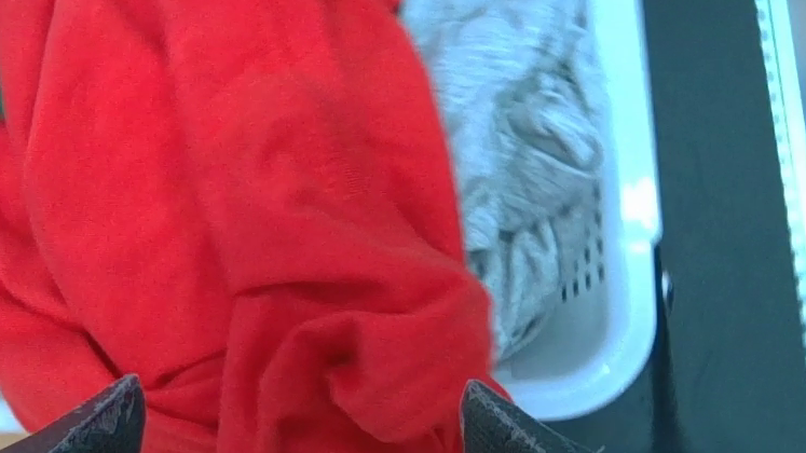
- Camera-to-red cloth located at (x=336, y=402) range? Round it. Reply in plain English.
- Its depth is about 8 in.
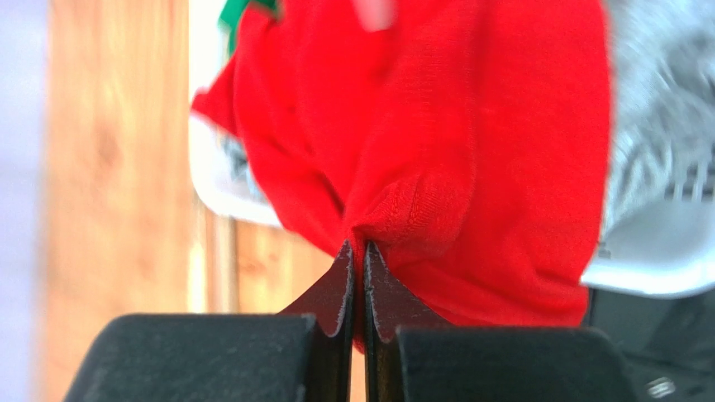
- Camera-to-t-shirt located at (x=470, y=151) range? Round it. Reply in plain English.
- Its depth is about 6 in.
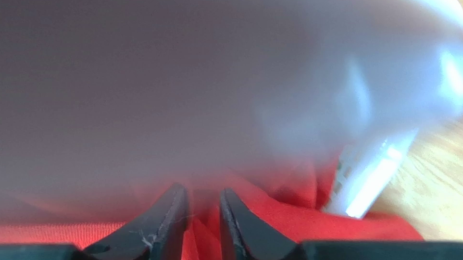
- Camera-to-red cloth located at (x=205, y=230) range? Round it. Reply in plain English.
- Its depth is about 6 in.
